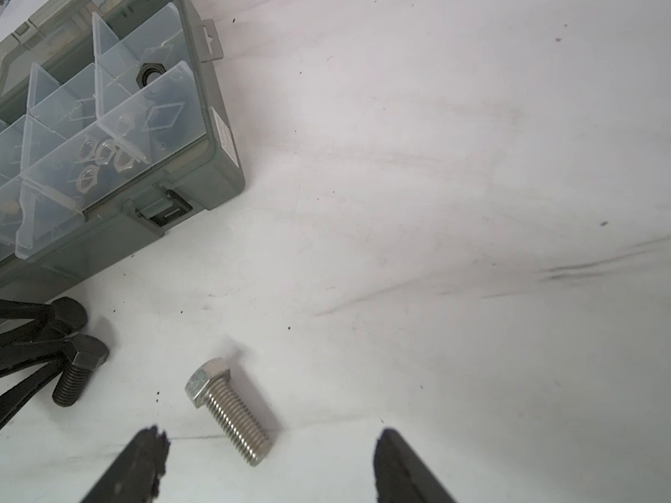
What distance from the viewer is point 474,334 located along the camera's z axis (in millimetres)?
184

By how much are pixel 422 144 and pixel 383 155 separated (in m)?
0.021

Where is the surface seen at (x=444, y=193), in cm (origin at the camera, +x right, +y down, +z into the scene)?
(5.4, -2.9, 20.7)

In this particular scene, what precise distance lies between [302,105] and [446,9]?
0.102 meters

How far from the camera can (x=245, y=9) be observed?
303 millimetres

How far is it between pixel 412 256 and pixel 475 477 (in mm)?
90

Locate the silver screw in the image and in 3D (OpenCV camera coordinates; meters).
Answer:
(228, 412), at (-0.054, 0.075, 0.182)

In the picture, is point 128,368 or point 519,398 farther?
point 128,368

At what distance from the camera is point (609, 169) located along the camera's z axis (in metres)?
0.192

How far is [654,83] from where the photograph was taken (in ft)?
0.653

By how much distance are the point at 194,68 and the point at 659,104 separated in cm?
23.6

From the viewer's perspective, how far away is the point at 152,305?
23.4cm

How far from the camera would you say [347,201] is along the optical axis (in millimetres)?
221

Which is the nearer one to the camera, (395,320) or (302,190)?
(395,320)

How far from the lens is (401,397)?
182mm

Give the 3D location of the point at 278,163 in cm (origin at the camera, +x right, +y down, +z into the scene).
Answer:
(-3.9, -5.5, 24.2)

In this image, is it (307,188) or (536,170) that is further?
(307,188)

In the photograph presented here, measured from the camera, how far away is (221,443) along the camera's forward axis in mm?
195
